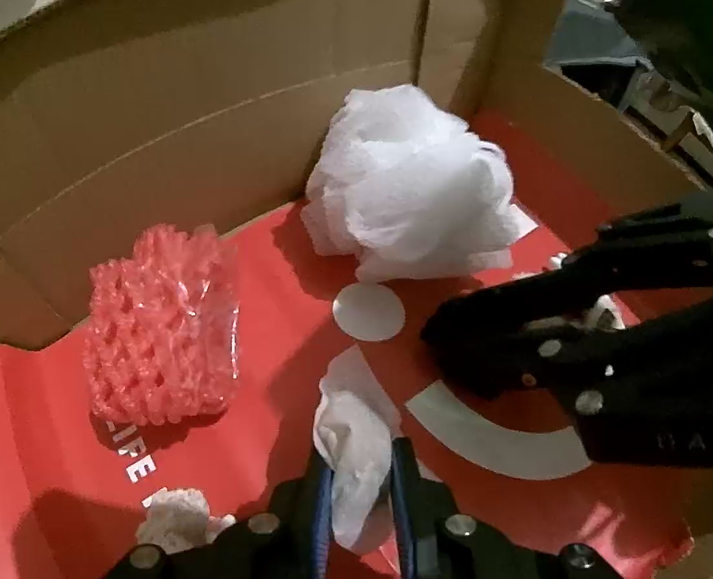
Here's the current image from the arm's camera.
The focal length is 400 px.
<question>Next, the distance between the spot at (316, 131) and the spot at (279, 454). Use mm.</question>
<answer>~147 mm</answer>
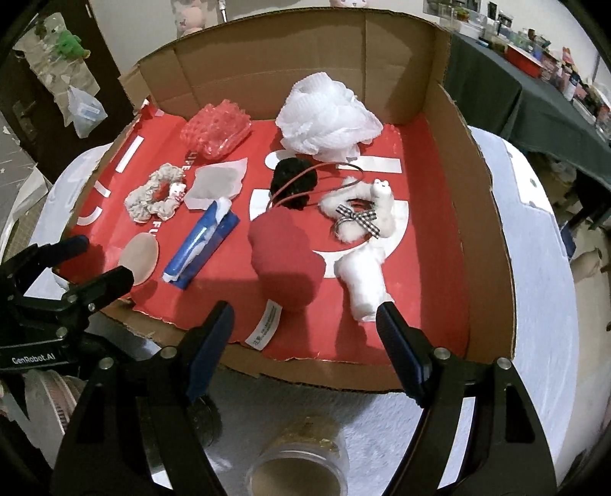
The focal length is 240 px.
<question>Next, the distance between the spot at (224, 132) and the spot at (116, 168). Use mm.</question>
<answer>~149 mm</answer>
